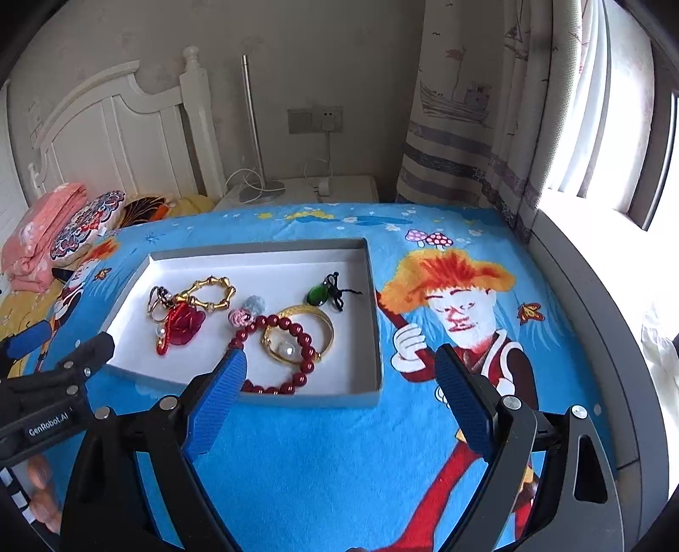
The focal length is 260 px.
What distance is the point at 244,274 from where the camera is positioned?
0.29 metres

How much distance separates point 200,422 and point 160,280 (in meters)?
0.30

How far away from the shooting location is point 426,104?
467mm

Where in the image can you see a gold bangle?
(323, 323)

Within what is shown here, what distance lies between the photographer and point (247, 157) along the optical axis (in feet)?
2.69

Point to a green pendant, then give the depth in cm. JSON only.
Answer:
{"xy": [317, 294], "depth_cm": 25.6}

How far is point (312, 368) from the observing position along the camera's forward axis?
19.5 centimetres

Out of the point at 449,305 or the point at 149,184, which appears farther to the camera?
the point at 149,184

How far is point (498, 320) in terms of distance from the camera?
234 millimetres

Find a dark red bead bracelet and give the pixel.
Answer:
[297,336]

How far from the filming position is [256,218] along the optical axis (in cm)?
37.8

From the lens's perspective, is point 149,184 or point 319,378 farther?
point 149,184

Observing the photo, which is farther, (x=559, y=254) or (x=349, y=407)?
(x=559, y=254)

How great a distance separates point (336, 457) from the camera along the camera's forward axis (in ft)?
0.51

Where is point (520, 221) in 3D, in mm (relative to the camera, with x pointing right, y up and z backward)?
(277, 91, -329)

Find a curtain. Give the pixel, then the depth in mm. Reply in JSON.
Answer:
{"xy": [488, 128], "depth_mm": 423}

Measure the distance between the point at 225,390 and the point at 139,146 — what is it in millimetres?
1118

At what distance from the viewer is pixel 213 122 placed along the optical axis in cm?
71.6

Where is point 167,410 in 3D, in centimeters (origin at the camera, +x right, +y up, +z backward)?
(-5.6, -4.1, -6.3)

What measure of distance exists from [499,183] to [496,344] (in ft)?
1.06

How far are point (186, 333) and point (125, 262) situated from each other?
24.5 cm
